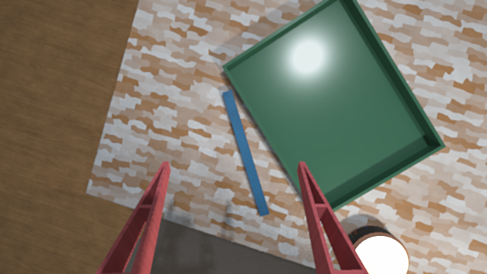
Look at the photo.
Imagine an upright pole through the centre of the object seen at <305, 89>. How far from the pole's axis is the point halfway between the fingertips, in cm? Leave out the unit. 12.9
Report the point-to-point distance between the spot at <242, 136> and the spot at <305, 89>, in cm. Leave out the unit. 11.9
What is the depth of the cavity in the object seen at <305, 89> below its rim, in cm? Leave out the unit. 2.2
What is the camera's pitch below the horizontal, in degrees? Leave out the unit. 86
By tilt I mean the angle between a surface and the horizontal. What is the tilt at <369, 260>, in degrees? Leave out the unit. 0
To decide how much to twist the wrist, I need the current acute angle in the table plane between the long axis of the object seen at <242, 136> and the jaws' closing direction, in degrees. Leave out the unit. 72
